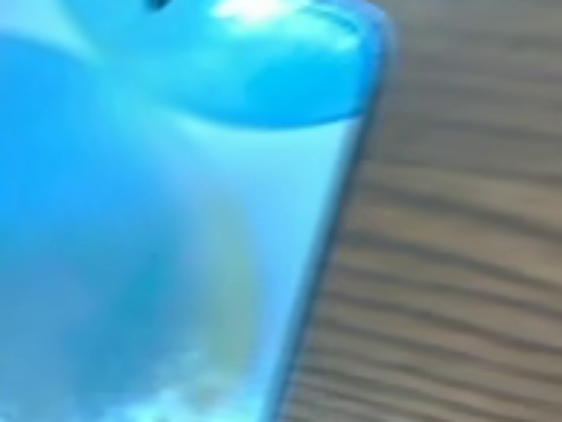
Camera-to-spot at column 321, row 103 range?
A) 223 millimeters
B) 155 millimeters
C) 322 millimeters
Answer: B) 155 millimeters
how far away is the spot at column 356, row 347 from the camera in this shot
A) 299 millimeters
B) 182 millimeters
Answer: B) 182 millimeters
Which of the spot at column 385, row 336 or the spot at column 16, row 245 is the shorter distance from the camera?
A) the spot at column 385, row 336
B) the spot at column 16, row 245
Answer: B) the spot at column 16, row 245
What is the true 3D distance from the spot at column 458, row 336 to the spot at column 537, row 120?
A) 43 millimeters
B) 24 millimeters
Answer: A) 43 millimeters
I'd like to know which is nearer the camera: the spot at column 458, row 336 or the spot at column 243, row 129.
A) the spot at column 243, row 129
B) the spot at column 458, row 336
Answer: A) the spot at column 243, row 129
